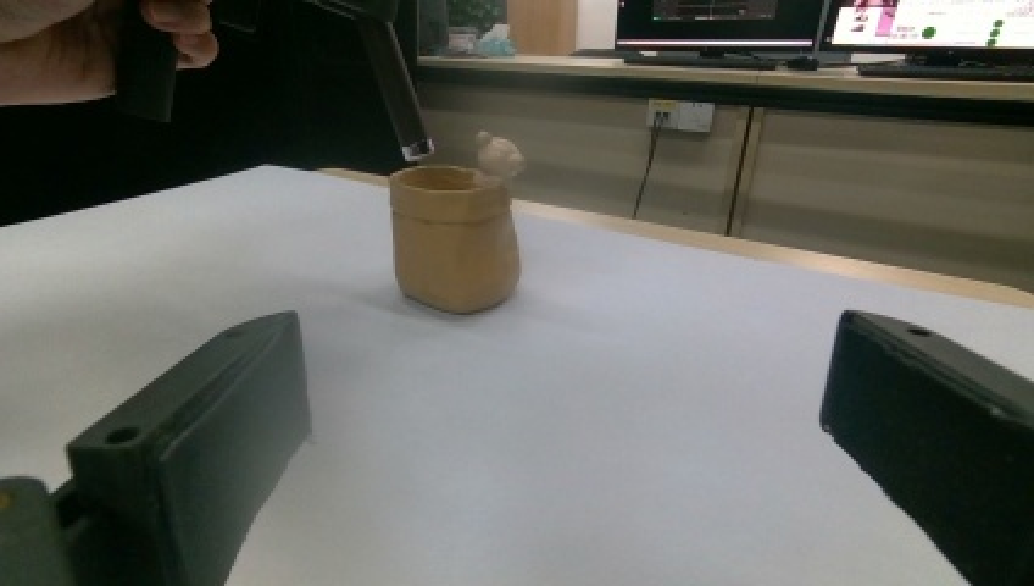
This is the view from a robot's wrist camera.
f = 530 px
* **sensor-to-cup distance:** 31 cm.
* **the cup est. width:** 8 cm.
